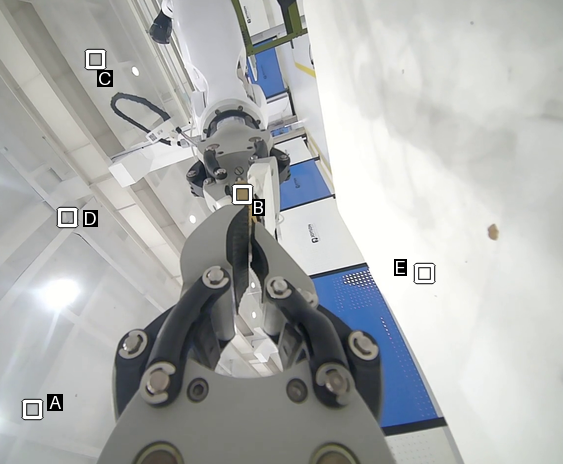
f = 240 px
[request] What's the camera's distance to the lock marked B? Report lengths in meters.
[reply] roughly 0.15 m
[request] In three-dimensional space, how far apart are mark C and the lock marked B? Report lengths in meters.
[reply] roughly 5.04 m
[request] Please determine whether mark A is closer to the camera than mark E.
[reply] no
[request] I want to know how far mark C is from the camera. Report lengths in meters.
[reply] roughly 3.19 m
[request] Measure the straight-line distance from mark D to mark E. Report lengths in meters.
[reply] roughly 3.72 m
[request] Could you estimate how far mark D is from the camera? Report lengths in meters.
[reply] roughly 2.63 m
